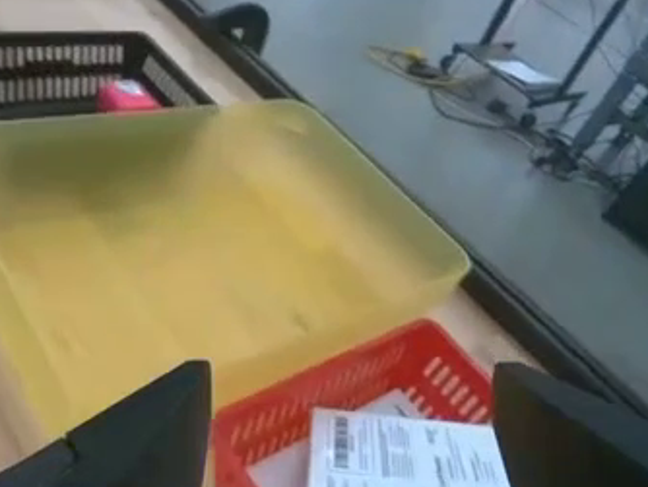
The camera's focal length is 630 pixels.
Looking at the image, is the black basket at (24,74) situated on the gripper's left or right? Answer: left
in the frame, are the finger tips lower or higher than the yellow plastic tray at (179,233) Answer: Lower
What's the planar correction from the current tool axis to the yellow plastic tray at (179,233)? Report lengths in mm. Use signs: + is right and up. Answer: (-87, -65)
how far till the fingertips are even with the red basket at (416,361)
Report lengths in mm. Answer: 215
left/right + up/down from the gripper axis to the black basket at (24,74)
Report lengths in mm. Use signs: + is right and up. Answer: (-199, +33)
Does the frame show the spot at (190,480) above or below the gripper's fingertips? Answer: Below
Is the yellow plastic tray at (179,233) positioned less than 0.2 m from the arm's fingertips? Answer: No
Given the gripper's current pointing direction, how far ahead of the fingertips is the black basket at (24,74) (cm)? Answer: 36.2
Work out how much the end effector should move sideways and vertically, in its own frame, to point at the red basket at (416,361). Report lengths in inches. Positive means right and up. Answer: (+2.2, -4.4)
